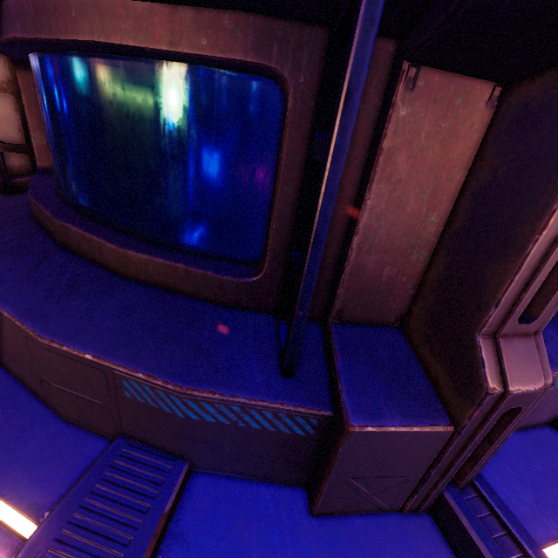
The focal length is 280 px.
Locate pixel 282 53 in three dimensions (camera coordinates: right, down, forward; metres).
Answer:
(0.02, -0.93, 1.15)

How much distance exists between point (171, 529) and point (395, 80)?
2.27m

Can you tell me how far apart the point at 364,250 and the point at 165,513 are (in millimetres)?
1612

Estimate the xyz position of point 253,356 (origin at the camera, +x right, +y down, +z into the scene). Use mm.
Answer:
(-138, 415, 1502)

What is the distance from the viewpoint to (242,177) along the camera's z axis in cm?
160

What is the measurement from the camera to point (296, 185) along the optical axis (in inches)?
54.2

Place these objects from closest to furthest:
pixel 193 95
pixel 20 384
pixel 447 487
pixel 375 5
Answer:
pixel 375 5, pixel 193 95, pixel 447 487, pixel 20 384

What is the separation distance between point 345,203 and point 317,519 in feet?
5.53

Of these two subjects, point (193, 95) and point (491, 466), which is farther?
point (491, 466)

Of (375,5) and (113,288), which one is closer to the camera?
(375,5)

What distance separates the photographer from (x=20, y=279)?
1.81 metres

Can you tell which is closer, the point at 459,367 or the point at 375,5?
the point at 375,5

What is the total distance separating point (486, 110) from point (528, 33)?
340 millimetres

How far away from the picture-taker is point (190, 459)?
157 cm

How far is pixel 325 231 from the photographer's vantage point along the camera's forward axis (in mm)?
1079

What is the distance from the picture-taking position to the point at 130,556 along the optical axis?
1.20 m

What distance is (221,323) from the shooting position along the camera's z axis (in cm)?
163

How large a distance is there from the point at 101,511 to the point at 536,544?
83.4 inches

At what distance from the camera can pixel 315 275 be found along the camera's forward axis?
1.17 m

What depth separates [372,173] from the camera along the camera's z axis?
123cm

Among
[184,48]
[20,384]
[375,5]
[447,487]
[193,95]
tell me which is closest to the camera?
[375,5]

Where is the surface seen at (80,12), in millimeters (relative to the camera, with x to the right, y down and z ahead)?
(-902, -1211, 1269)

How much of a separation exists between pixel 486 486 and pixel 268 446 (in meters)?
1.28
